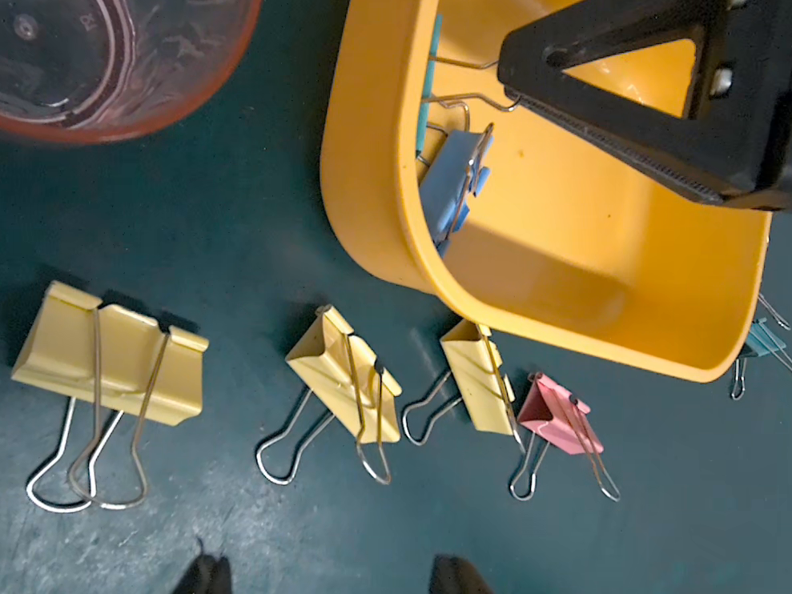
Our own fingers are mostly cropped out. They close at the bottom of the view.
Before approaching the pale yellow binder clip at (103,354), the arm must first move 6.5 cm left and 0.2 cm up.
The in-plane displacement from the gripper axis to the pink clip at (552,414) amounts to 11.2 cm right and 9.2 cm down.
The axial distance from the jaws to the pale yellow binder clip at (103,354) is 6.6 cm.
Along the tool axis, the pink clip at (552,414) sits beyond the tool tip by 15.5 cm.
